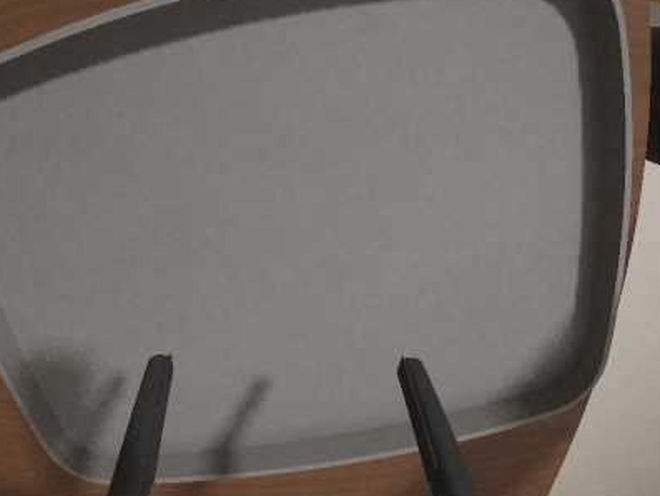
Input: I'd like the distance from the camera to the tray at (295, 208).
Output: Roughly 17.7 cm from the viewpoint.
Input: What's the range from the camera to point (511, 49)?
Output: About 16.2 cm.
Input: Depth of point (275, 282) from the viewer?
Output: The depth is 18.7 cm.
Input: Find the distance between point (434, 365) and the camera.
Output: It's about 21.2 cm away.
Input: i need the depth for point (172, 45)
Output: 14.9 cm from the camera.
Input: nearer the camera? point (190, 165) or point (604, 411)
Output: That's point (190, 165).
